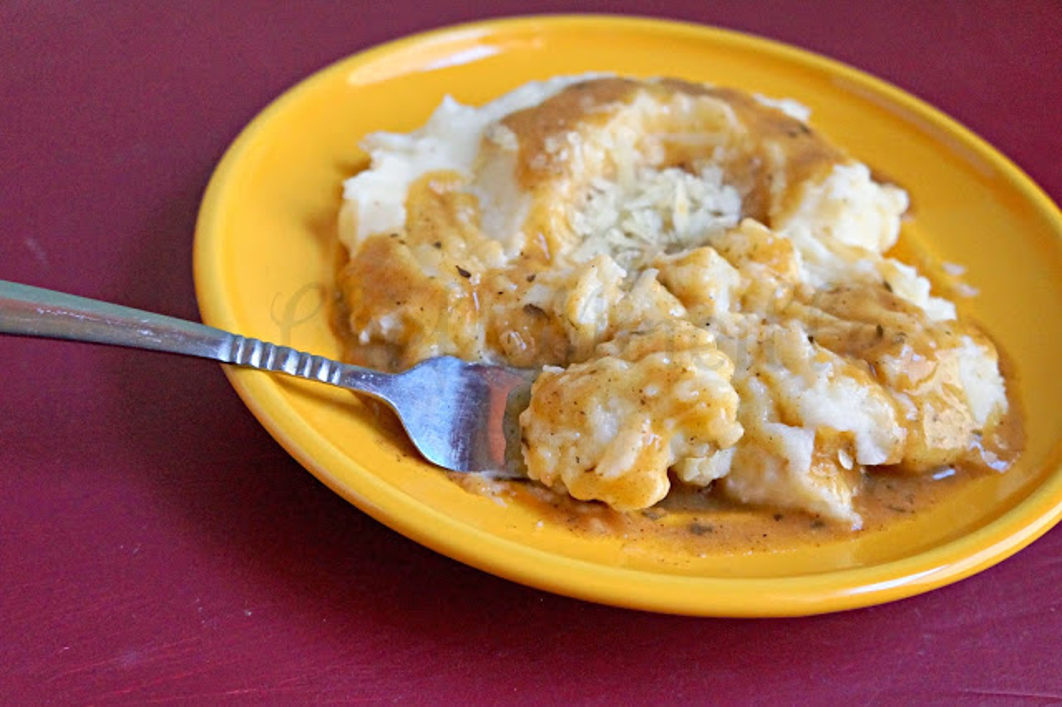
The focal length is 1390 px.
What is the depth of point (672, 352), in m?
0.247
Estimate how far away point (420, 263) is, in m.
0.276
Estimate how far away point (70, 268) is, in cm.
29.0
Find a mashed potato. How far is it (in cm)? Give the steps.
Pixel: (669, 291)
Endpoints: (350, 181), (1003, 415)
Apparent size = √((1003 − 350)² + (415 − 181)²) = 694 px
True size ≈ 13.5 cm
Distance from the camera = focal length × true size / apparent size = 1390 × 13.5 / 694 = 27.0 cm
